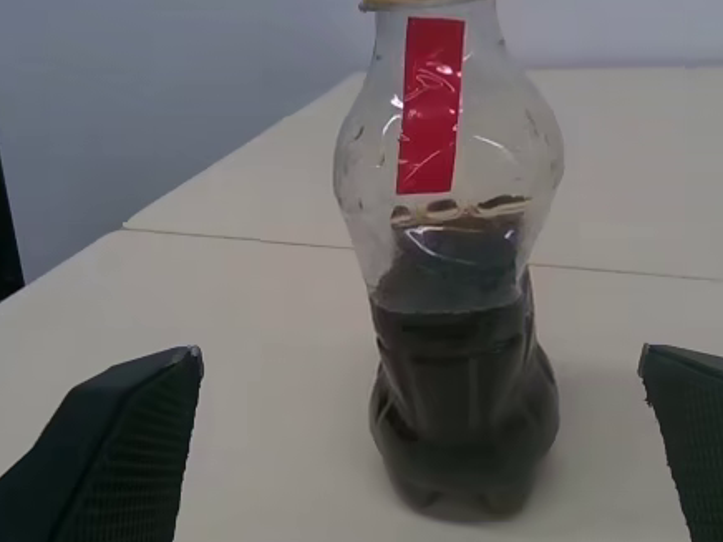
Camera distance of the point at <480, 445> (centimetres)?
Roughly 17.9 centimetres.

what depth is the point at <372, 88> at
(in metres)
About 0.154 metres.

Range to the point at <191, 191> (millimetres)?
Close to 450 millimetres.

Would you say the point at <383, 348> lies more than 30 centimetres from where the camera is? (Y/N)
N.

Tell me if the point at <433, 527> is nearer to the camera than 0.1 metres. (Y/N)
N.

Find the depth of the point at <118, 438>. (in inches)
Approximately 2.7 inches.

